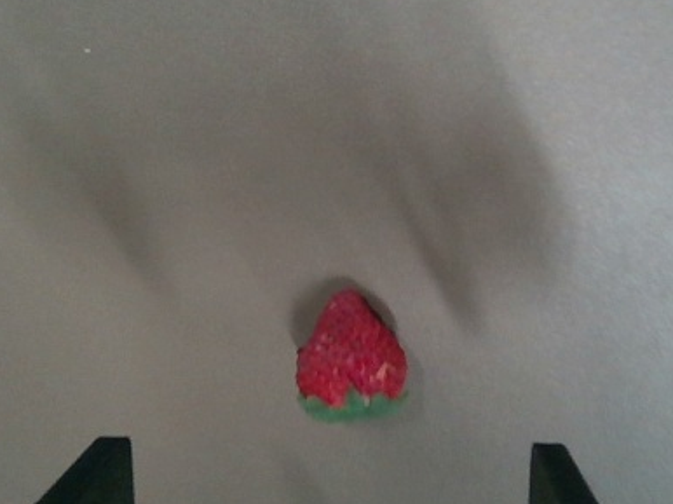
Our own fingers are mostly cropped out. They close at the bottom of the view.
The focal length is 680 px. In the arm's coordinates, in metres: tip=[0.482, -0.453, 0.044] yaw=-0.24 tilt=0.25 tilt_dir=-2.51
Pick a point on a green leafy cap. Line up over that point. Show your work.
Green leafy cap: pixel (356, 407)
Going straight down, the gripper lands at: (355, 416)
Offset right in the picture ≈ 0.000 m
Offset up in the picture ≈ 0.004 m
Picture right, in the arm's axes = (cos(yaw), sin(yaw)) = (cos(-0.24), sin(-0.24)) = (0.971, -0.238)
Picture up, in the arm's axes = (-sin(yaw), cos(yaw)) = (0.238, 0.971)
Move = offset right × picture right + offset up × picture up = 0.000 × (0.971, -0.238) + 0.004 × (0.238, 0.971) = (0.001, 0.004) m
New position = tip + move = (0.482, -0.453) + (0.001, 0.004) = (0.483, -0.449) m
Length of the move = √(0.001² + 0.004²) = 0.004 m
Lined up to begin with (within 0.02 m)? 0.004 < 0.02, so yes
